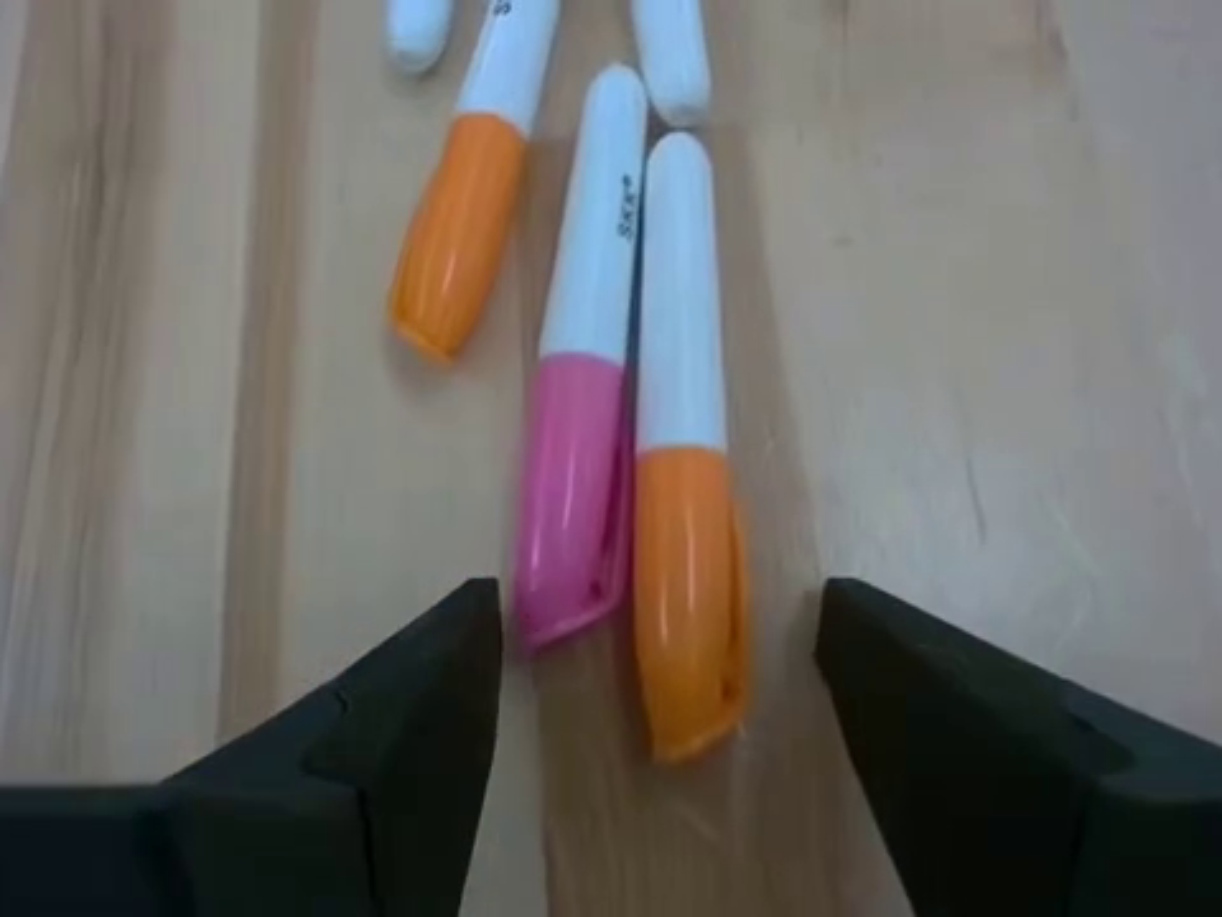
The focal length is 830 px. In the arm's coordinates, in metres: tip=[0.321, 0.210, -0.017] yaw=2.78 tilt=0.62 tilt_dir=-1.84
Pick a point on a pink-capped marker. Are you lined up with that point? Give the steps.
Pink-capped marker: at (571, 574)
Spot straight below the gripper: (664, 603)
Error right in the image ≈ -0.012 m
Error up in the image ≈ 0.003 m
Image right, in the arm's axes = (cos(yaw), sin(yaw)) = (cos(2.78), sin(2.78)) = (-0.935, 0.354)
Image up, in the arm's axes = (-sin(yaw), cos(yaw)) = (-0.354, -0.935)
Move = error right × image right + error up × image up = -0.012 × (-0.935, 0.354) + 0.003 × (-0.354, -0.935) = (0.010, -0.007) m
New position = tip + move = (0.321, 0.210) + (0.010, -0.007) = (0.331, 0.203) m
Length of the move = √(0.010² + (-0.007)²) = 0.012 m
Lined up (within 0.02 m)? 0.012 < 0.02, so yes
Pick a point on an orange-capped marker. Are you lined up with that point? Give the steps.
Orange-capped marker: at (446, 268)
Spot straight below the gripper: (664, 603)
Error right in the image ≈ -0.030 m
Error up in the image ≈ 0.045 m
Image right, in the arm's axes = (cos(yaw), sin(yaw)) = (cos(2.78), sin(2.78)) = (-0.935, 0.354)
Image up, in the arm's axes = (-sin(yaw), cos(yaw)) = (-0.354, -0.935)
Move = error right × image right + error up × image up = -0.030 × (-0.935, 0.354) + 0.045 × (-0.354, -0.935) = (0.012, -0.053) m
New position = tip + move = (0.321, 0.210) + (0.012, -0.053) = (0.333, 0.157) m
Length of the move = √(0.012² + (-0.053)²) = 0.054 m
Lined up (within 0.02 m)? 0.054 ≥ 0.02, so no
